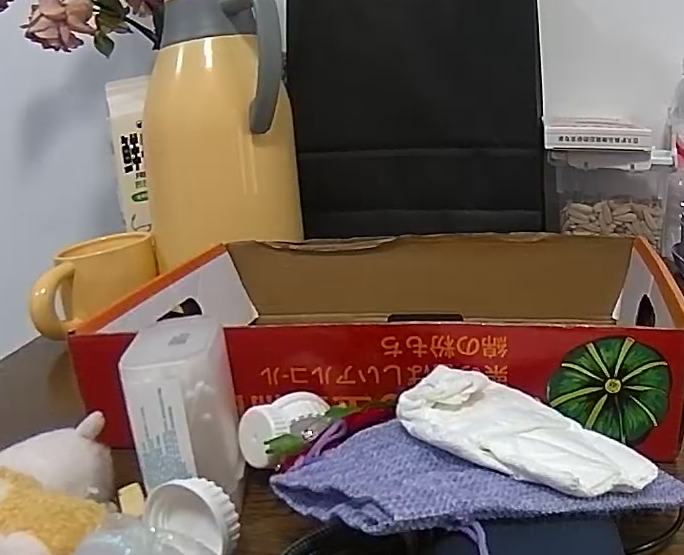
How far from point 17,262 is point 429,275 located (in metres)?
0.728

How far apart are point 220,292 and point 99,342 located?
0.610ft

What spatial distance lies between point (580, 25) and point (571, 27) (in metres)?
0.010

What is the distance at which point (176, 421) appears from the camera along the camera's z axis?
30.1 cm

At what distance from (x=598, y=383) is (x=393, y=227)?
1.443 ft

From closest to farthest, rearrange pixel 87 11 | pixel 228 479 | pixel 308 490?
pixel 308 490 → pixel 228 479 → pixel 87 11

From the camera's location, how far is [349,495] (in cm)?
22.1

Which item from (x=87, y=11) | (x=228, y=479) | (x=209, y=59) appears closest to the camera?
(x=228, y=479)

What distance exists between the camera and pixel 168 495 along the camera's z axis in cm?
28.3

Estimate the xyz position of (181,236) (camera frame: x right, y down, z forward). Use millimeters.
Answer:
(-142, -41, 657)

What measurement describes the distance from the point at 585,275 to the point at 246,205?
0.954 ft

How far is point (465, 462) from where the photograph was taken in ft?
0.807

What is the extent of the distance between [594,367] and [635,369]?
0.019 metres

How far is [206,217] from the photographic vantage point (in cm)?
64.5

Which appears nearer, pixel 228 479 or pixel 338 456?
pixel 338 456

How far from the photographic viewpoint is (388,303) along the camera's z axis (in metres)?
0.582

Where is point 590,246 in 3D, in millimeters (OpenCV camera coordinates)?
(180, -28, 530)

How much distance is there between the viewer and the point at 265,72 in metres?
0.603

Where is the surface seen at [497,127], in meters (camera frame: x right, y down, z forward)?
(0.142, -0.148, 0.696)

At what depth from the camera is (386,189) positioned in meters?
0.747

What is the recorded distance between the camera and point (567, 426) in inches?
10.89

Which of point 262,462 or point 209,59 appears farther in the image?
point 209,59
